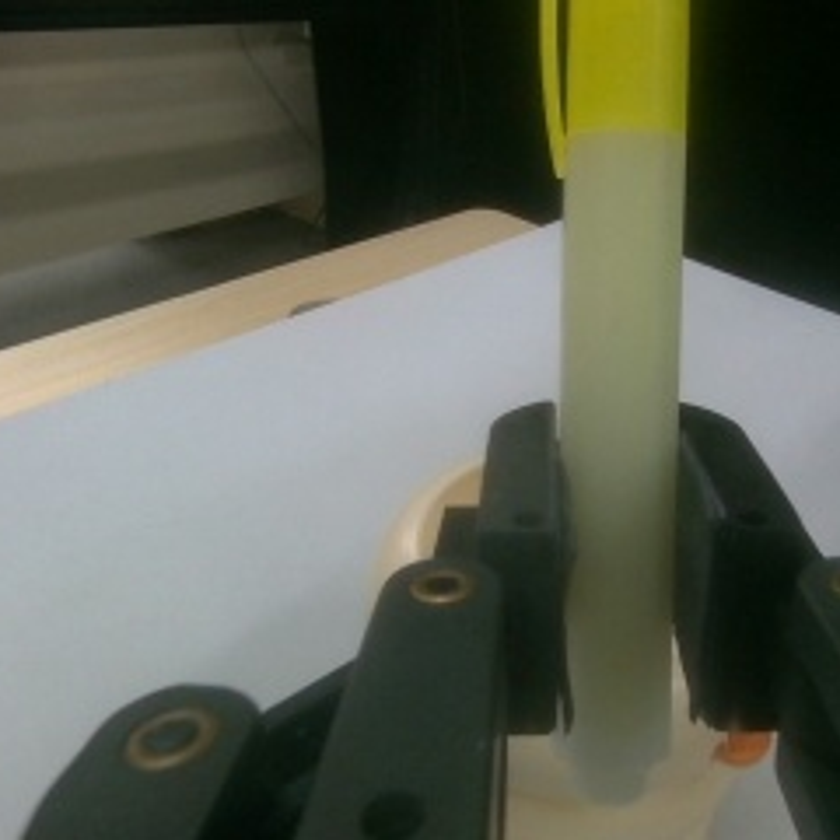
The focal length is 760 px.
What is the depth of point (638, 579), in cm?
9.2
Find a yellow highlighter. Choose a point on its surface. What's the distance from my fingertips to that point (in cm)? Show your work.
Where the fingertips would meet: pixel (600, 470), depth ≈ 11.4 cm
Yellow highlighter: pixel (621, 138), depth ≈ 8.5 cm
Forward = object depth - fingertip depth = 8.5 - 11.4 = -2.9 cm
Right of the fingertips ≈ 0.0 cm
Down from the fingertips ≈ -3.9 cm
Straight-line distance = √(forward² + right² + down²) = √((-2.9)² + 0.0² + (-3.9)²) = 4.9 cm
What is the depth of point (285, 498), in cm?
33.1
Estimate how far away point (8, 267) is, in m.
1.37
